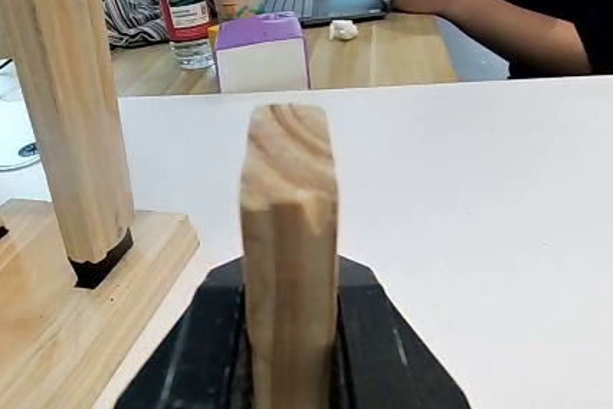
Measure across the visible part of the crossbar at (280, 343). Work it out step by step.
Actual size ≈ 1.2 cm
Opposite edges: (251, 343), (333, 343)
Size in pixels = 333 - 251 = 82 px
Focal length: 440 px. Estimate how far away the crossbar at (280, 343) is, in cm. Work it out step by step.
Depth = focal length · actual size / size in pixels = 440 · 1.2 / 82 = 6.4 cm
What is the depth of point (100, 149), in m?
0.199
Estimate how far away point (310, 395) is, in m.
0.070
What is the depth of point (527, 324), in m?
0.204
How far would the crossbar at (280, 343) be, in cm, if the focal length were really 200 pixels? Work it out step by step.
Depth = focal length · actual size / size in pixels = 200 · 1.2 / 82 = 2.9 cm
